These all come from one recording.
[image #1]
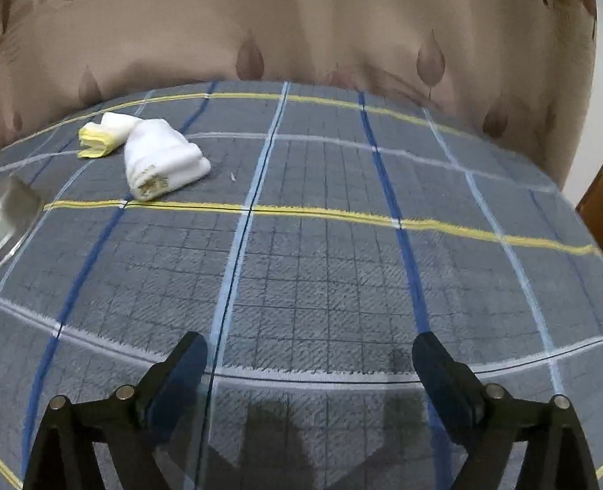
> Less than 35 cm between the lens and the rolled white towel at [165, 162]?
Yes.
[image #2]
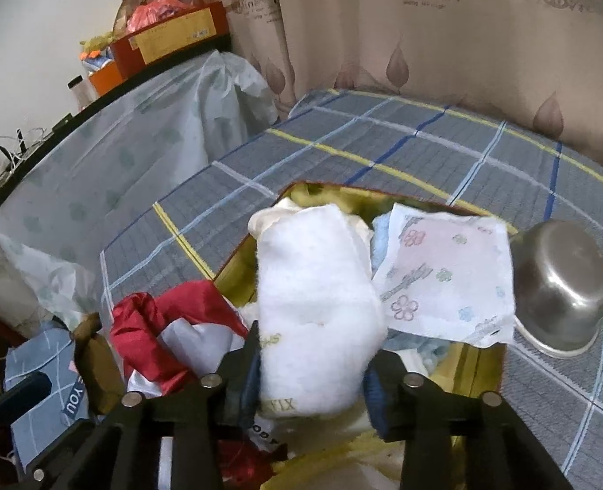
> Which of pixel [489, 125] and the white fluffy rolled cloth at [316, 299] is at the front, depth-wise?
The white fluffy rolled cloth at [316, 299].
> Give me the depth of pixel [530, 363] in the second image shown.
Approximately 12.6 cm.
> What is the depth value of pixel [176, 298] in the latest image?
Approximately 12.4 cm.
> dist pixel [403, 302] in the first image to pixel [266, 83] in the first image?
Approximately 34.6 cm.
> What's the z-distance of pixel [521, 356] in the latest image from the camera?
Approximately 13.2 cm.
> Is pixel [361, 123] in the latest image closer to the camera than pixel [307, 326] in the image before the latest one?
No.
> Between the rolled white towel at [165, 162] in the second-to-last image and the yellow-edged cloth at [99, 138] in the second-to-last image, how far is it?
Approximately 14.2 cm.
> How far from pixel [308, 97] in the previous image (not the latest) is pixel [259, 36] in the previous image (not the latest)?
Approximately 11.8 cm.
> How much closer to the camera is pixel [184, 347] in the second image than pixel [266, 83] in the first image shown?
23.0 cm.
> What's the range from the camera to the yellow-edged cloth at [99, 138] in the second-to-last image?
Approximately 22.0 cm.
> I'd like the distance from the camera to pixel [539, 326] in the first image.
Approximately 12.8 cm.
